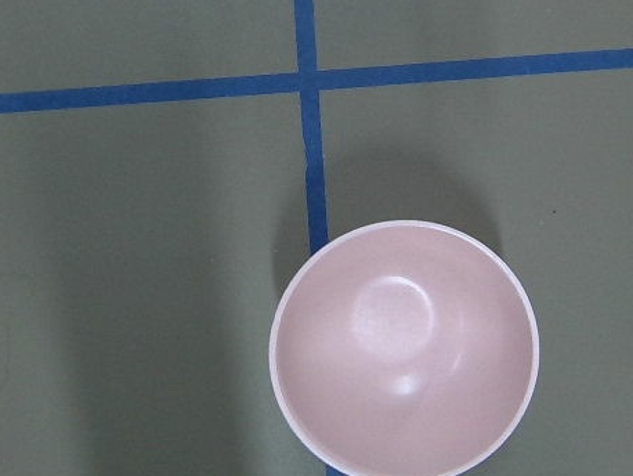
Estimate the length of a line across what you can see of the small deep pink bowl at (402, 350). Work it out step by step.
Physical size ~ 12.4 cm
Edges: (268, 354), (539, 354)
Apparent size = 539 - 268 = 271 px
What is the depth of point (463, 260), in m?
0.305
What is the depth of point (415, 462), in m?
0.305
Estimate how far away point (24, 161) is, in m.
0.340
